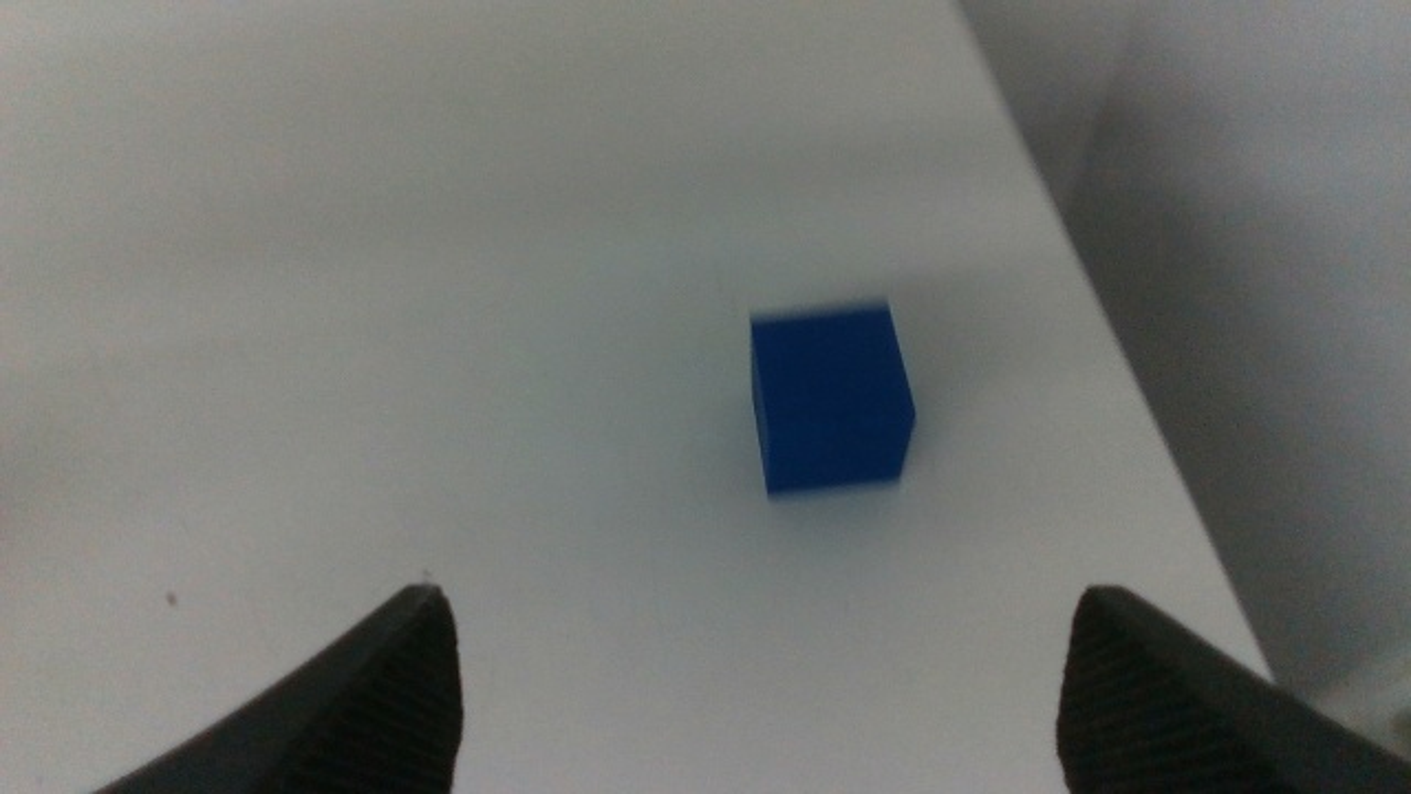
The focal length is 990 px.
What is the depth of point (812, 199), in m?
0.447
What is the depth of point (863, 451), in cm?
33.2
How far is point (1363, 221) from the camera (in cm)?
45.4
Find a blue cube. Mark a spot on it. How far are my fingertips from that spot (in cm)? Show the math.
Where the fingertips would meet: pixel (752, 671), depth ≈ 11.9 cm
Blue cube: pixel (834, 409), depth ≈ 31.4 cm
Forward = object depth - fingertip depth = 31.4 - 11.9 = 19.5 cm
Right of the fingertips ≈ 3.8 cm
Down from the fingertips ≈ -3.0 cm
Distance = √(forward² + right² + down²) = √(19.5² + 3.8² + (-3.0)²) = 20.1 cm
